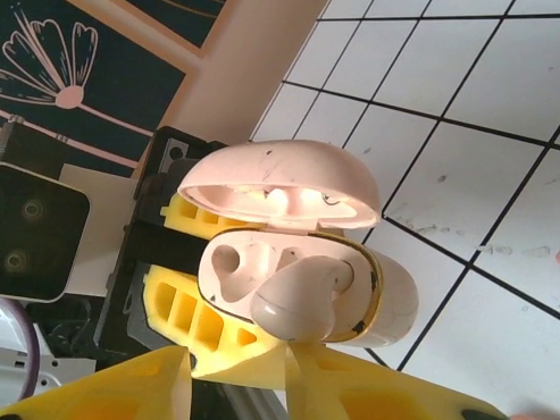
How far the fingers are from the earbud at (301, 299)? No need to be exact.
2 cm

